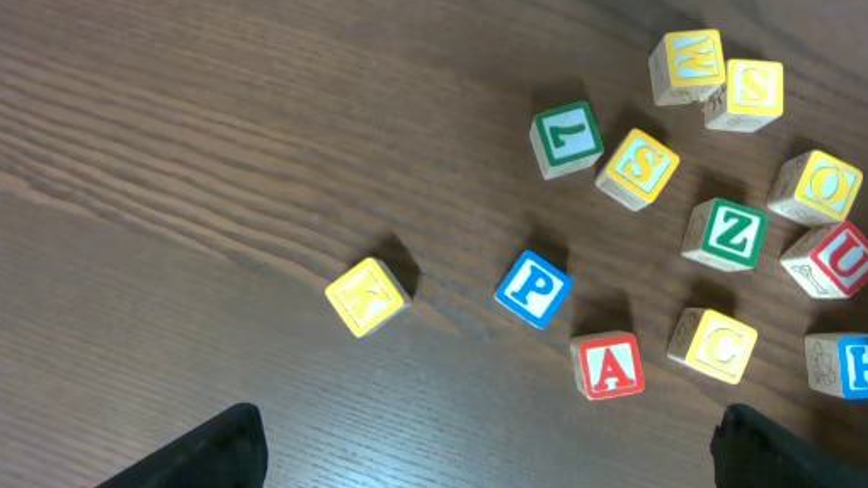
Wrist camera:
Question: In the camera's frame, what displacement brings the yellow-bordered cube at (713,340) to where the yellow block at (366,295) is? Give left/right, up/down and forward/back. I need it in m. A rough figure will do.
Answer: 0.17 m left, 0.02 m up, 0.00 m forward.

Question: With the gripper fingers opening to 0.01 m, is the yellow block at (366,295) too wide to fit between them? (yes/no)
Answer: Yes.

